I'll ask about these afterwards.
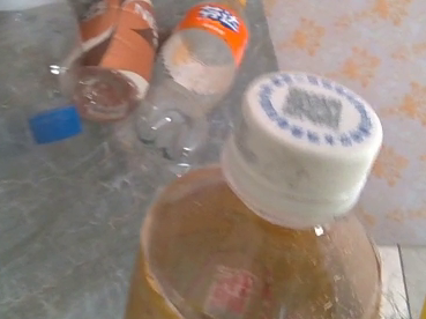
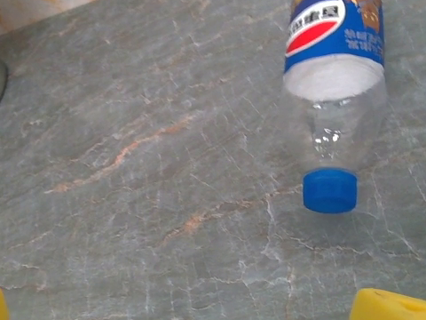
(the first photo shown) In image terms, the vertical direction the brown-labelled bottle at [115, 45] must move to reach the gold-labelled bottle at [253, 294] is down.
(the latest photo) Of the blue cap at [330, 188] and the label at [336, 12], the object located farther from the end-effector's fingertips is the label.
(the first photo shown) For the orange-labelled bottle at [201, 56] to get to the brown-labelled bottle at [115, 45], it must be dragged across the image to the left.
